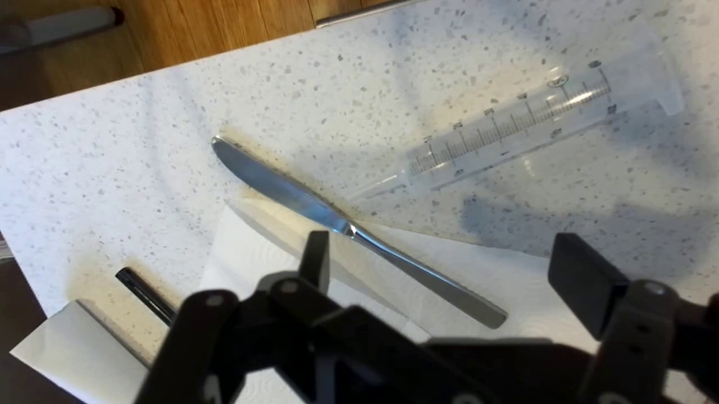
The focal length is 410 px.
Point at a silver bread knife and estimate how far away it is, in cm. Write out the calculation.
Location: (273, 184)
Edge pixels: (212, 146), (503, 323)
Span in the image = sqrt((503 - 212)^2 + (323 - 146)^2) = 341 px
Actual span ≈ 22.6 cm
Depth = focal length * actual span / span in the image = 410 * 22.6 / 341 = 27.2 cm
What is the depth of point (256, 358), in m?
0.11
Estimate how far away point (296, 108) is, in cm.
25.5
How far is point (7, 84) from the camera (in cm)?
140.1
